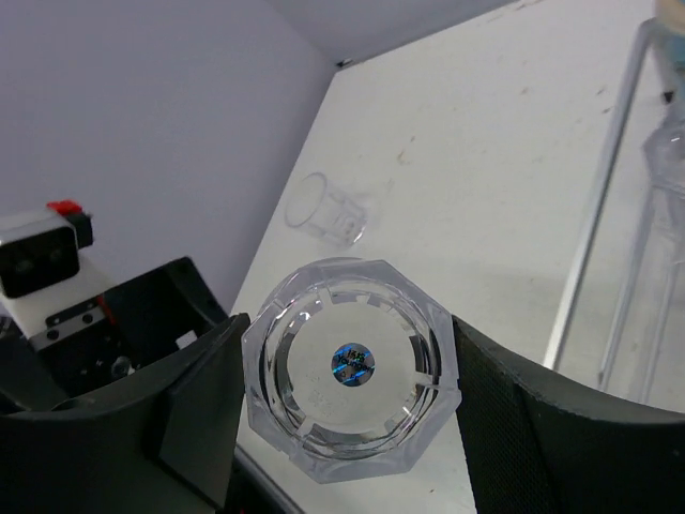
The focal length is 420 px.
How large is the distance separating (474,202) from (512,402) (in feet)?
1.385

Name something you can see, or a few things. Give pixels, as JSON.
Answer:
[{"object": "clear glass", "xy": [350, 369]}]

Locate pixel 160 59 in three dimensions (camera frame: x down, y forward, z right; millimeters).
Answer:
(-344, 703, -322)

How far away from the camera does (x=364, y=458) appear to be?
12.3 centimetres

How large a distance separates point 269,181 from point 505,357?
0.800 m

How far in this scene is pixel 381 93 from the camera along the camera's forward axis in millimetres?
715

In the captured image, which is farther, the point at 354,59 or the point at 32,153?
the point at 354,59

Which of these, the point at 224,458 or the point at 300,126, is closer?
the point at 224,458

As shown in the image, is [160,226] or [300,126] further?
[300,126]

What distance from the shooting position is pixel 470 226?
467mm

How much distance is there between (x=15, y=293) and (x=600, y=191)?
0.446 metres

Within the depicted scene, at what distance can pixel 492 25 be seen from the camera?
579mm

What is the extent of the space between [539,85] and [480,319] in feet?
0.922

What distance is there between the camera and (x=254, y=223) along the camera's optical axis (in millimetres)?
840

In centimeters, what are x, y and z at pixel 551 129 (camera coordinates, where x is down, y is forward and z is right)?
(-14.2, 44.1, 21.2)

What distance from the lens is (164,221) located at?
736 mm

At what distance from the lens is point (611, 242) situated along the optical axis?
353mm

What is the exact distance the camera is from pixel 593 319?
0.340 m
